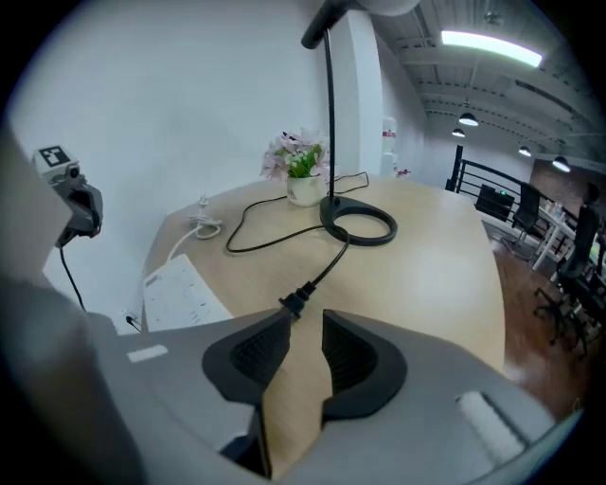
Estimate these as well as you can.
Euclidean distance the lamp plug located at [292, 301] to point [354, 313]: 6.9 centimeters
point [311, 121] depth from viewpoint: 87.0 centimeters
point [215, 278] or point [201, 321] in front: point [201, 321]
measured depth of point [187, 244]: 28.7 centimeters
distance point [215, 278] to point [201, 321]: 9.5 centimeters
